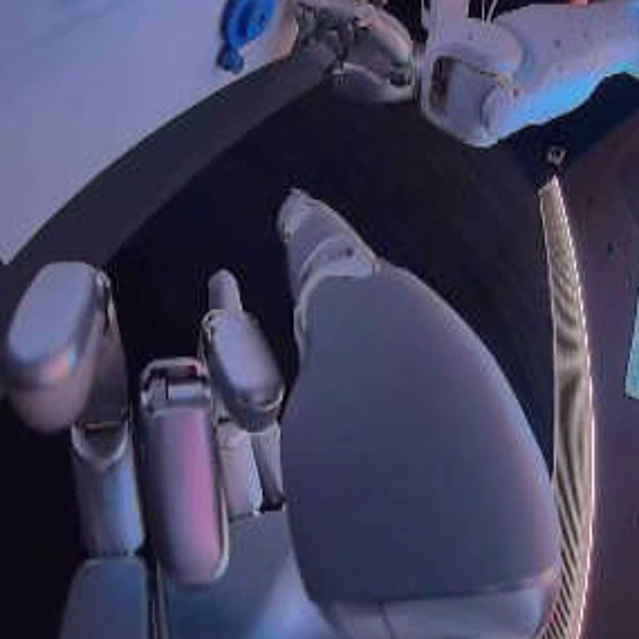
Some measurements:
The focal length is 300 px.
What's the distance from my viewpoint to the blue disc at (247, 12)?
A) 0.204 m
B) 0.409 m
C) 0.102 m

A)

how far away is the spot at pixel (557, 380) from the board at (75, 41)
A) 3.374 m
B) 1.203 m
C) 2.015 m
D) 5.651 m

C)

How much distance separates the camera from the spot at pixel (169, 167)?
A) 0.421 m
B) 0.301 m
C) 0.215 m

B)

